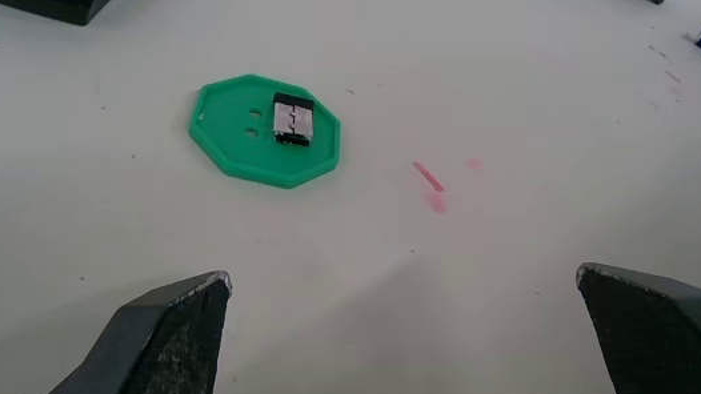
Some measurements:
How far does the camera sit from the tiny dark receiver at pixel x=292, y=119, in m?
0.159 metres
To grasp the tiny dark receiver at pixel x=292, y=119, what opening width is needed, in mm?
12 millimetres
